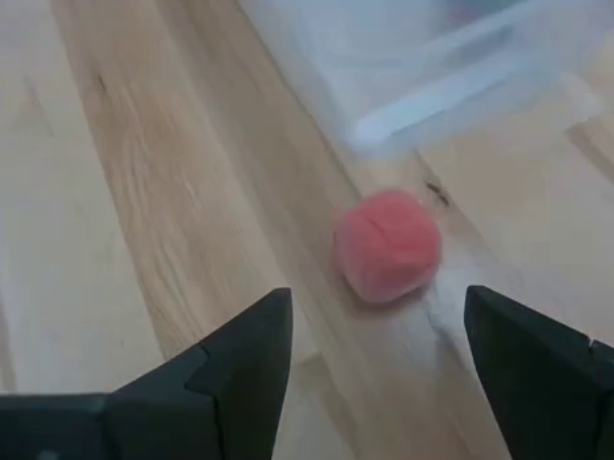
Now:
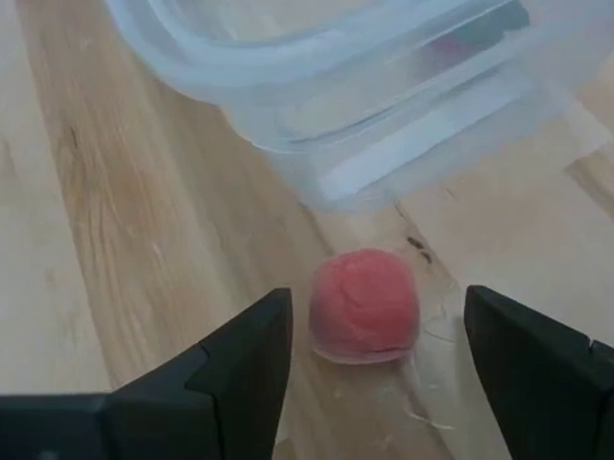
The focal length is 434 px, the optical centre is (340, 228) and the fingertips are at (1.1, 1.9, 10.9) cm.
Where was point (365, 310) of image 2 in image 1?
[390, 250]
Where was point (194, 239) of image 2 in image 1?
[227, 179]
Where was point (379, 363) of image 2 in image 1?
[404, 297]
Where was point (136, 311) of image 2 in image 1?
[171, 243]
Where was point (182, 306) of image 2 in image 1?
[218, 240]
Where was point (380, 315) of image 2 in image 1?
[404, 255]
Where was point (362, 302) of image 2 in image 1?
[387, 242]
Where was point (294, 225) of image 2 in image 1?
[323, 171]
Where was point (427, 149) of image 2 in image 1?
[443, 107]
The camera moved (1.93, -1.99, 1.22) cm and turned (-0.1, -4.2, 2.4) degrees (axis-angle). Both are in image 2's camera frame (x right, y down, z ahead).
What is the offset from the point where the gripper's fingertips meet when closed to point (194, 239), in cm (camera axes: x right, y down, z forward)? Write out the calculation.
Match in image 1: (227, 179)
Lens distortion: small
Without the rotation = (227, 179) rotated by (0.1, 4.2, -2.4) degrees = (258, 183)
Shift in x = 258 - 194 = 64 px
Pixels from centre = 258 - 340 = -82 px
Depth = (focal length · move right - pixels from centre · move ahead) / shift = (434 · 1.93 - (-82) · 1.22) / 64 = (837.62 - (-100.04)) / 64 = 937.66 / 64 = 14.7 cm
Right of the camera = (x - centre x) · depth / focal length = (194 - 340) · 14.7 / 434 = -4.9 cm
Down from the camera = (y - centre y) · depth / focal length = (239 - 228) · 14.7 / 434 = 0.4 cm
From the fingertips = (right, down, depth) - fingertips = (-4.9, 0.4, 14.7) - (1.1, 1.9, 10.9) = (-6.0, -1.5, 3.8) cm
Between the fingers? no
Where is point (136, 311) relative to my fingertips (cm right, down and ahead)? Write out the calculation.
Match in image 1: (171, 243)
Lens distortion: small
Without the rotation = (171, 243) rotated by (0.1, 4.2, -2.4) degrees = (207, 248)
Shift in x = 207 - 136 = 71 px
Pixels from centre = 207 - 340 = -133 px
Depth = (focal length · move right - pixels from centre · move ahead) / shift = (434 · 1.93 - (-133) · 1.22) / 71 = (837.62 - (-162.26)) / 71 = 999.88 / 71 = 14.1 cm
Right of the camera = (x - centre x) · depth / focal length = (136 - 340) · 14.1 / 434 = -6.6 cm
Down from the camera = (y - centre y) · depth / focal length = (311 - 228) · 14.1 / 434 = 2.7 cm
From the fingertips = (right, down, depth) - fingertips = (-6.6, 2.7, 14.1) - (1.1, 1.9, 10.9) = (-7.7, 0.8, 3.2) cm
Between the fingers? no
